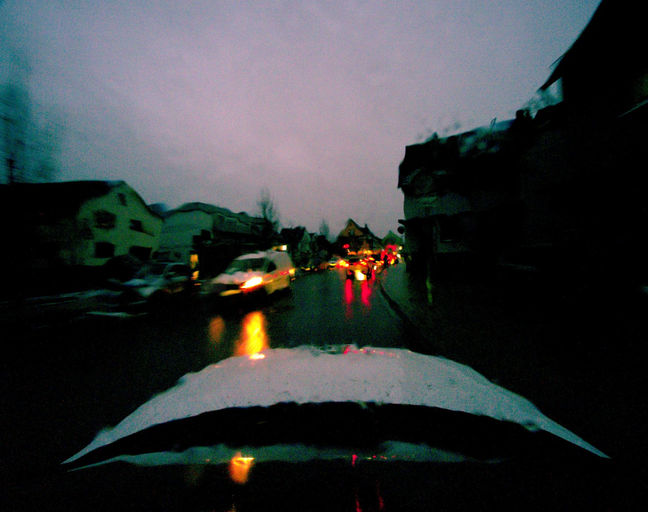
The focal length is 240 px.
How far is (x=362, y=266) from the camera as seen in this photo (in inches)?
694

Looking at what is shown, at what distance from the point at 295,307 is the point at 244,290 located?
2.10m

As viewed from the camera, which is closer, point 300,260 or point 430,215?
point 430,215

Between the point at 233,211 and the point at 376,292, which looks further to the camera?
the point at 233,211

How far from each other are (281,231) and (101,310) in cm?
1262

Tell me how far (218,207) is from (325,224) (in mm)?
19863

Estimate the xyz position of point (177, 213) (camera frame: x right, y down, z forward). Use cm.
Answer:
(-2342, -627, 3765)

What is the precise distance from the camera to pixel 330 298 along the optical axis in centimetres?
868

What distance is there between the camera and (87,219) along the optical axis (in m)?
21.4

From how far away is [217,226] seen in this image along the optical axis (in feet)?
126

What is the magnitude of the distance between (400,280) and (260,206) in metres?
12.1

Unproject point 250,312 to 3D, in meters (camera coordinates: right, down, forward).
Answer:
(-2.58, 1.88, 7.97)

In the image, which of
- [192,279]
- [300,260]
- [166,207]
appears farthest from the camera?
[166,207]

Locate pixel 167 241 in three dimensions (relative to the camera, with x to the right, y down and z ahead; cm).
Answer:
(-2547, -208, 3827)

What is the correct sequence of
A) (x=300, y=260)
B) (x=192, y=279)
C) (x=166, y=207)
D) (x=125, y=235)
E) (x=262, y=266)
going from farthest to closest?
(x=166, y=207), (x=300, y=260), (x=125, y=235), (x=192, y=279), (x=262, y=266)

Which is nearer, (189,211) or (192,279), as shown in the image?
(192,279)

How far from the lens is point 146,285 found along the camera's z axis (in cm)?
796

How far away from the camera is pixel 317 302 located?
7920mm

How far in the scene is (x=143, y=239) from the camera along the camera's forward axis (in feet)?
88.8

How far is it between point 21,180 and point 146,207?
26.3 meters

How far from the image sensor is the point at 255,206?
19256 mm

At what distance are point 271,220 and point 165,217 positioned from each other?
29.0 metres

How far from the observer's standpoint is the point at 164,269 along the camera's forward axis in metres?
9.78
